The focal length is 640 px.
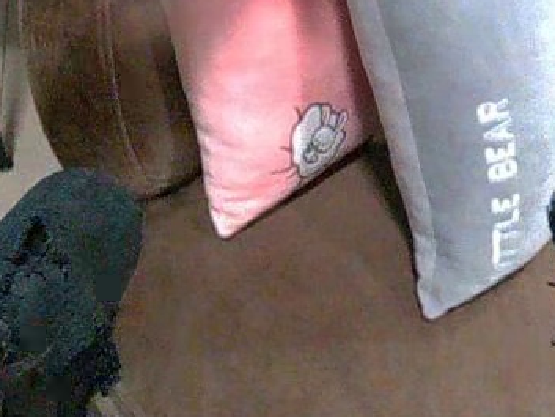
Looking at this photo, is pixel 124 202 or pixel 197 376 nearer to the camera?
pixel 124 202

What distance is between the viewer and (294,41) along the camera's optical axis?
19.99 inches

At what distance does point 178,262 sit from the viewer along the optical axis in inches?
22.79

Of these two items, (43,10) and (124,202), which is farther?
(43,10)

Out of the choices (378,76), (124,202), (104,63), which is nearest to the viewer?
(124,202)

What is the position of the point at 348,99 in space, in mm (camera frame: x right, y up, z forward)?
(65, 98, 573)

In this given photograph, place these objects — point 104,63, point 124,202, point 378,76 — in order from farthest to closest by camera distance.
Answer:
point 104,63, point 378,76, point 124,202

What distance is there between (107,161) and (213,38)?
175 millimetres

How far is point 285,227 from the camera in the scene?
593 mm

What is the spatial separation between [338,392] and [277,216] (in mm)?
171

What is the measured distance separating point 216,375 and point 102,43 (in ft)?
0.94

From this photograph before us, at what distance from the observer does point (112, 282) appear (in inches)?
4.08

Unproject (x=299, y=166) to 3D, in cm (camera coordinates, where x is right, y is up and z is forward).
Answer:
(2.1, 3.9, 58.4)

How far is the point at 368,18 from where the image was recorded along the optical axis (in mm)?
429

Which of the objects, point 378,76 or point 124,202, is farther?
point 378,76

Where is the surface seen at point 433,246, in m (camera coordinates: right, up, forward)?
(0.129, -0.031, 0.530)

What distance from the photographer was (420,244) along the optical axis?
0.54 metres

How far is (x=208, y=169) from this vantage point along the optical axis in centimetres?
54.8

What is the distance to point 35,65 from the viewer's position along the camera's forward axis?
21.19 inches

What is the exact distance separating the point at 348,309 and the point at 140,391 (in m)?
0.18

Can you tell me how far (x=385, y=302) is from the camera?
0.54m

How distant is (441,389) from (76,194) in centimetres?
46.5

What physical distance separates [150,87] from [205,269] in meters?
0.17
